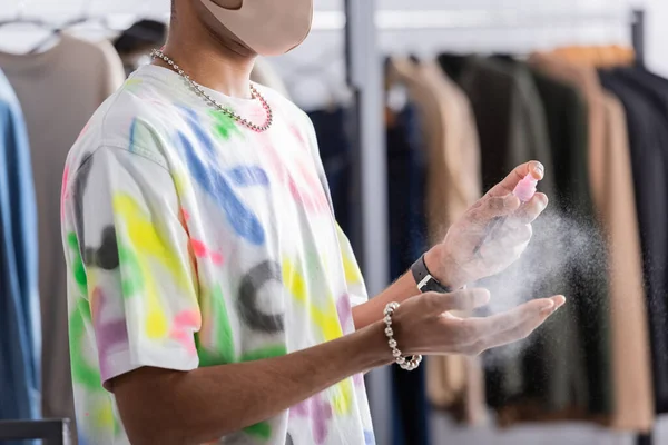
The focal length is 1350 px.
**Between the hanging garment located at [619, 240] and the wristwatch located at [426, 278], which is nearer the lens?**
The wristwatch.

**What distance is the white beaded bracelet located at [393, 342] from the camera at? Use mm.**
1395 millimetres.

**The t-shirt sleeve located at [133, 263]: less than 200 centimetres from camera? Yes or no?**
Yes.

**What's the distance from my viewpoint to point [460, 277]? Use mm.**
1701 millimetres.

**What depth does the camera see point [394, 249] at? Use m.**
2.710 metres.

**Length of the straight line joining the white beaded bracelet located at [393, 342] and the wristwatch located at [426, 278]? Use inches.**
12.9 inches.

